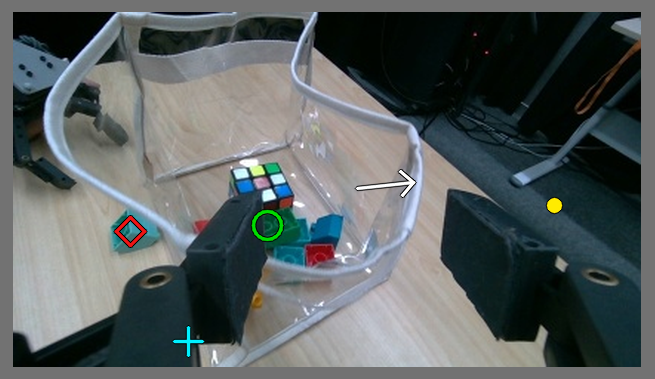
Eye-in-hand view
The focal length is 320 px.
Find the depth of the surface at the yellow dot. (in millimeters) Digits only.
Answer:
1528
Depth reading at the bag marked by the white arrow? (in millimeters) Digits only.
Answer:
192
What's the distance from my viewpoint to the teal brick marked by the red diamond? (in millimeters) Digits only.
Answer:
310
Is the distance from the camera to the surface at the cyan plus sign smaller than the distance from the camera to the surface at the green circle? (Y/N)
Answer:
Y.
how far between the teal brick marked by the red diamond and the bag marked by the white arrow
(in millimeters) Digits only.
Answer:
272
